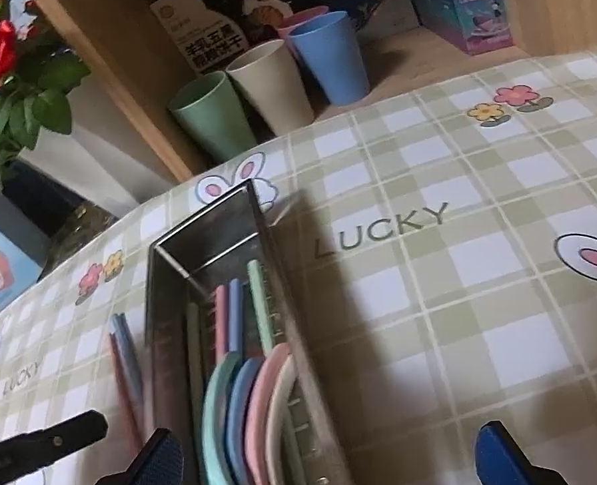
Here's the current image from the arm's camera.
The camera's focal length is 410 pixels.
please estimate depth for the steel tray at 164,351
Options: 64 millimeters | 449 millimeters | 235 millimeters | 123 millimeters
235 millimeters
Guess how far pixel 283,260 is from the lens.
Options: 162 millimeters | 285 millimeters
285 millimeters
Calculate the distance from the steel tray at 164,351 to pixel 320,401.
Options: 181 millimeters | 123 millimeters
123 millimeters
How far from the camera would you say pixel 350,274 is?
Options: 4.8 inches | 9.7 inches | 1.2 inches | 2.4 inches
9.7 inches
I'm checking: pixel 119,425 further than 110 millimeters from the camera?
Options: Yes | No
Yes
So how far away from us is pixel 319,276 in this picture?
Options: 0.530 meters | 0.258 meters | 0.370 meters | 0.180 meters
0.258 meters
